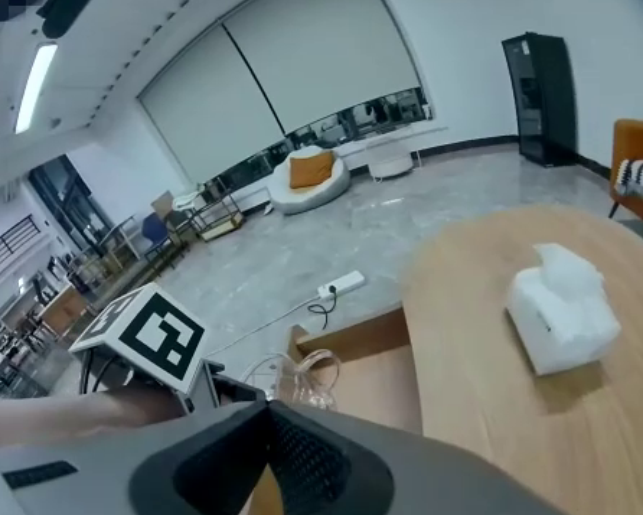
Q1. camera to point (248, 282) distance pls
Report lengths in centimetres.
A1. approx. 146.4 centimetres

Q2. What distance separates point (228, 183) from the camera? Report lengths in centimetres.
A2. approx. 319.1 centimetres

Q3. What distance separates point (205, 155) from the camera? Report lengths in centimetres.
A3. approx. 291.6 centimetres

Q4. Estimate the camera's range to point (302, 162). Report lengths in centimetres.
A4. approx. 244.2 centimetres

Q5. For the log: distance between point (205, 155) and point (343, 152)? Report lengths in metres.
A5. approx. 2.010 metres

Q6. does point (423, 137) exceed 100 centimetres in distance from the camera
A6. yes

